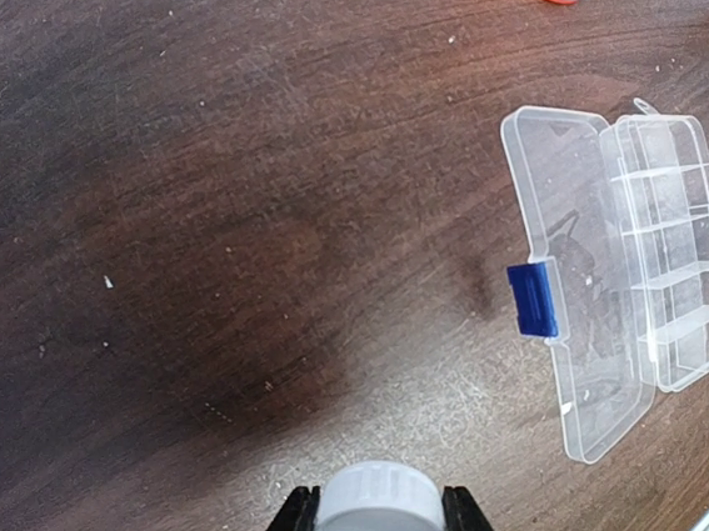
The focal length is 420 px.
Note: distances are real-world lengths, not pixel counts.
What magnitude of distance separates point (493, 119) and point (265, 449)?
0.151m

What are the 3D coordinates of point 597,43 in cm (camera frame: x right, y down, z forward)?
(11.9, -11.4, 16.7)

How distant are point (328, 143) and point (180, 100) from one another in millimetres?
57

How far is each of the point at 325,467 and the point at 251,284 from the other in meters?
0.070

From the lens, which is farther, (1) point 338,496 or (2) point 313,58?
(2) point 313,58

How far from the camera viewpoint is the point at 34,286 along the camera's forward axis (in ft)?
0.410

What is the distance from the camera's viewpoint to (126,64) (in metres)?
0.133

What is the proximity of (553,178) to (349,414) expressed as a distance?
12.3 cm

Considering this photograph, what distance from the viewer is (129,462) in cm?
12.8

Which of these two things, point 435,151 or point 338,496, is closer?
point 338,496

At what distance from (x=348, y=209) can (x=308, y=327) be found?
0.140 feet

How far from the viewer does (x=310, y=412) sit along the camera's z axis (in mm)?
139

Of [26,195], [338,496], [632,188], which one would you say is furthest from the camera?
[632,188]

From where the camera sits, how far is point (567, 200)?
0.158 m

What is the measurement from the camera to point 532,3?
0.162 metres

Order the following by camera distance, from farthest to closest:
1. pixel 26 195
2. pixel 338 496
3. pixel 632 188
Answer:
pixel 632 188, pixel 26 195, pixel 338 496

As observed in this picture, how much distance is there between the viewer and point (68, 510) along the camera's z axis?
0.122 meters

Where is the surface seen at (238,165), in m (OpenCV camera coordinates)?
(-0.040, -0.035, 0.139)

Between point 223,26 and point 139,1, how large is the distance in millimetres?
41

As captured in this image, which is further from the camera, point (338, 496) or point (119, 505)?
point (119, 505)

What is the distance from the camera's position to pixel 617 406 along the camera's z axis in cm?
15.9

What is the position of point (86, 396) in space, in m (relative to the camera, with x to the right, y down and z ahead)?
(-0.098, 0.046, 0.127)

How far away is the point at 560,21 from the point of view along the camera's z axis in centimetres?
16.4
